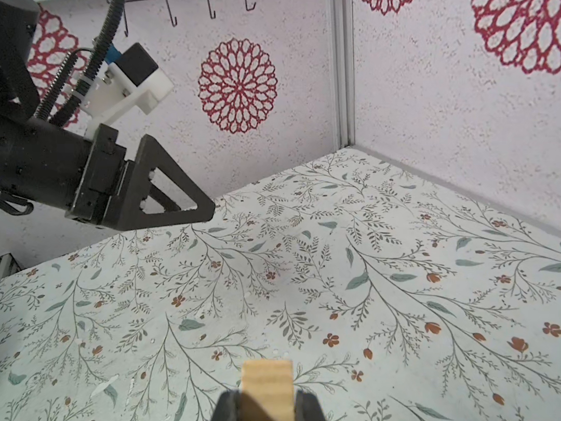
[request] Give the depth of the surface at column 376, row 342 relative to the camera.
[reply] Roughly 36.2 centimeters from the viewpoint.
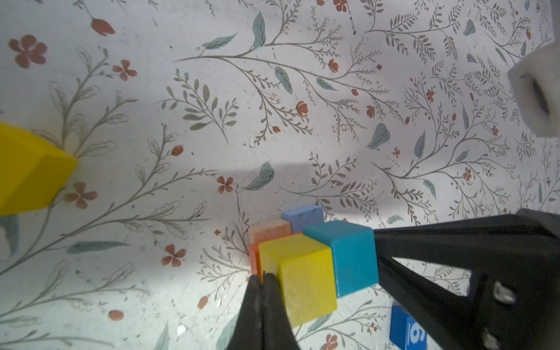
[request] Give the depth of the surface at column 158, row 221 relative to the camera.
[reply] Roughly 12.8 centimeters from the viewpoint.
